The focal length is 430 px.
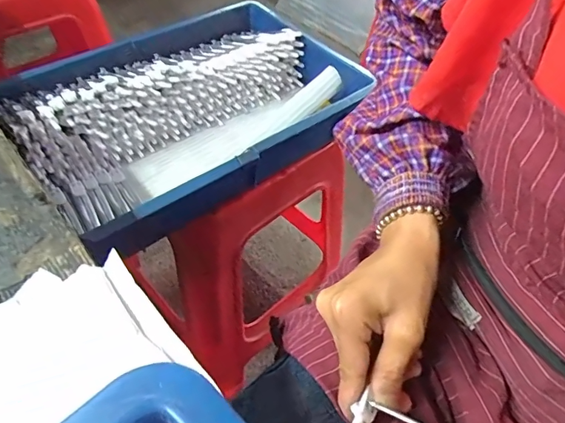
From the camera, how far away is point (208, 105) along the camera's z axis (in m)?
0.575

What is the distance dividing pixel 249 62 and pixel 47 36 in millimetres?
1070

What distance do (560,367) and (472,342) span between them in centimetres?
5.9

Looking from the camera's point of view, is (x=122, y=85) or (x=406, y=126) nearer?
(x=406, y=126)

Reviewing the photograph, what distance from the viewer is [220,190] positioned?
1.536ft

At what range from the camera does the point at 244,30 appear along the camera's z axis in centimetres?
68.2

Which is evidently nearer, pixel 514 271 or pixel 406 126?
pixel 514 271

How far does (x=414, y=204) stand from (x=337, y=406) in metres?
0.148

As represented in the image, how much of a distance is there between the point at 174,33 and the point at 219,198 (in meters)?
0.285

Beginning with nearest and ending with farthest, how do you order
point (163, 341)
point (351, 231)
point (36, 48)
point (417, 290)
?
point (163, 341) → point (417, 290) → point (351, 231) → point (36, 48)

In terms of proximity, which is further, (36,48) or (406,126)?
(36,48)

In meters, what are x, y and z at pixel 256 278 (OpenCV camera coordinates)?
(-0.058, 0.151, 0.978)

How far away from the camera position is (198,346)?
2.403ft

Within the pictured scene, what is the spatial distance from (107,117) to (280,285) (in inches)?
23.08

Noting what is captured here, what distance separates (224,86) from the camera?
58.0 cm

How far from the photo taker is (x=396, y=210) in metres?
0.313

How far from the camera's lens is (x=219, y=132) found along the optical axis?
0.588 meters

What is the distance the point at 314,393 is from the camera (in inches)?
11.47

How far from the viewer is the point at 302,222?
0.888m

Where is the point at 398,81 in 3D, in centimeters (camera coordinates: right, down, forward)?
(9.4, -10.5, 34.8)

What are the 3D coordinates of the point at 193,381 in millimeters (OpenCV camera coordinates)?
(-27, 52, 132)

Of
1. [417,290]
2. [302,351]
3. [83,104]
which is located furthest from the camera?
[83,104]

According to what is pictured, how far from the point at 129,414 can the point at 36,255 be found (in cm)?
18.7
